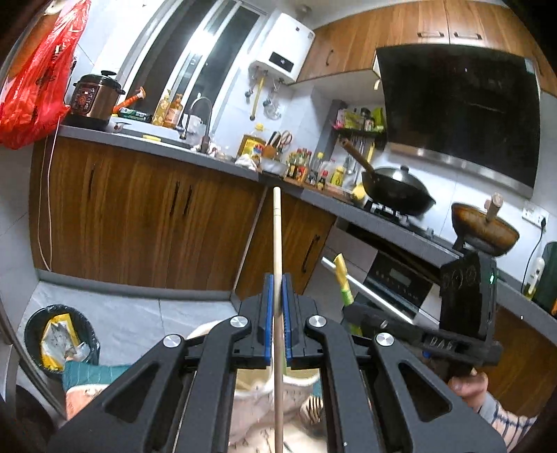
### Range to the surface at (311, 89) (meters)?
1.324 m

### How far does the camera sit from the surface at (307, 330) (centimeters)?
7.7 cm

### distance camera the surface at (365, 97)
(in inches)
44.3 in

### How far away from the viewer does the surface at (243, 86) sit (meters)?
1.316 m

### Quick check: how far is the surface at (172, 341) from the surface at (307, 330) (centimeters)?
5.2 cm

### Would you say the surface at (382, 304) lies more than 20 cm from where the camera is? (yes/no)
yes

